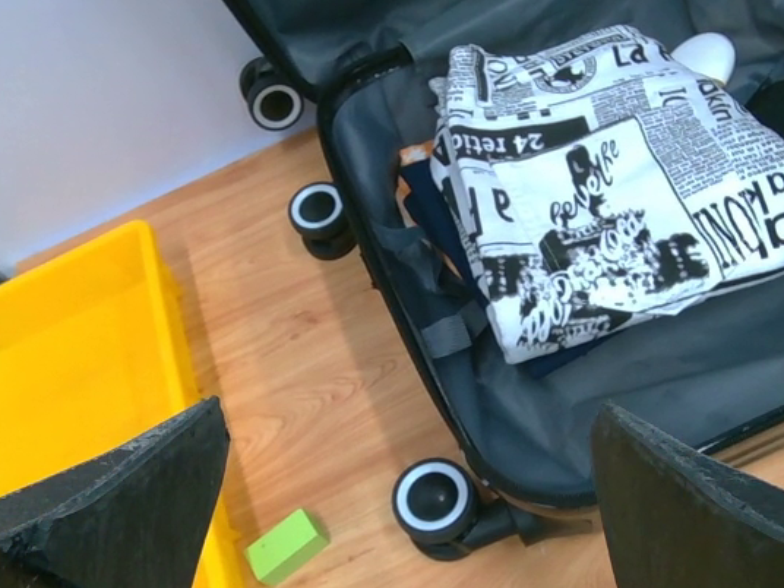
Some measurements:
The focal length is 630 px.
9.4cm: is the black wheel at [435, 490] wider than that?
no
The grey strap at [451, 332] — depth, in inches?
15.4in
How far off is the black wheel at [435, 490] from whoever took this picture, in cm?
39.3cm
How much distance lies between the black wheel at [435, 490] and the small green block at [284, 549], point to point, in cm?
11.5cm
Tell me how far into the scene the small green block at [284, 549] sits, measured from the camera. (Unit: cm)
42.3cm
